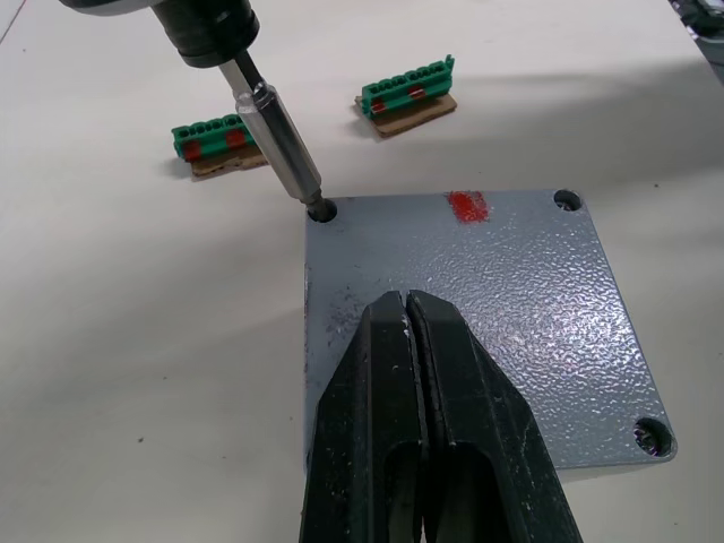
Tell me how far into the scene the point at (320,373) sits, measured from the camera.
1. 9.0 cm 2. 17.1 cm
1. 9.0 cm
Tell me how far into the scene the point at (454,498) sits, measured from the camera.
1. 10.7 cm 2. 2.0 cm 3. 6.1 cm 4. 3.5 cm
3. 6.1 cm
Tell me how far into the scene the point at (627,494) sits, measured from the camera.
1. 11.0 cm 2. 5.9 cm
1. 11.0 cm
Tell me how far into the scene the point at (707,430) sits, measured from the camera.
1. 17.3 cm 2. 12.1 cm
2. 12.1 cm
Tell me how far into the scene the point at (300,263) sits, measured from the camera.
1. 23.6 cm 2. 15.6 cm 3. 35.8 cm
2. 15.6 cm
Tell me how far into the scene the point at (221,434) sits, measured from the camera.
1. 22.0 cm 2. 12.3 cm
2. 12.3 cm
